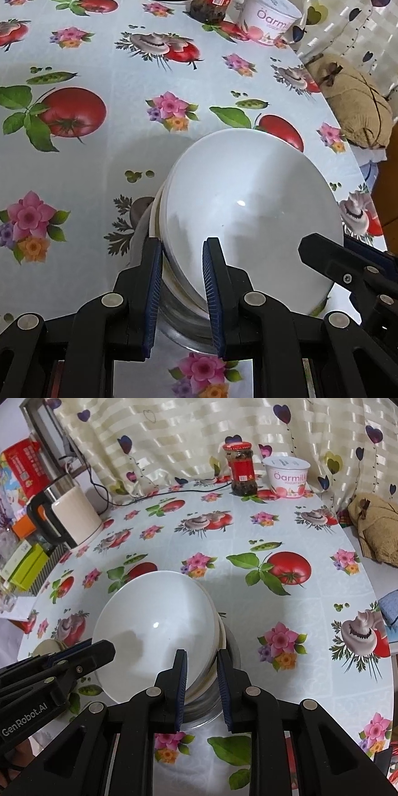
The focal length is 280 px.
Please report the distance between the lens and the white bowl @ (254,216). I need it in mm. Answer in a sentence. The white bowl @ (254,216) sits about 186 millimeters away.
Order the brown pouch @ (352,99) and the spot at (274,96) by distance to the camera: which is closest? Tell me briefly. The spot at (274,96), by the look of it.
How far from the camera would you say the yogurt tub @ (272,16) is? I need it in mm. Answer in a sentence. I'd say 385 millimeters.
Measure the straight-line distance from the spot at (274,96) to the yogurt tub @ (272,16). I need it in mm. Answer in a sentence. They're about 165 millimeters apart.
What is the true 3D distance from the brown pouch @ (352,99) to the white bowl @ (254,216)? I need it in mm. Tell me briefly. Just about 562 millimeters.
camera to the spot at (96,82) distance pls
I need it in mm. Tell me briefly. Maybe 263 millimeters.
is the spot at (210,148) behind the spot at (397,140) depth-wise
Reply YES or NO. NO
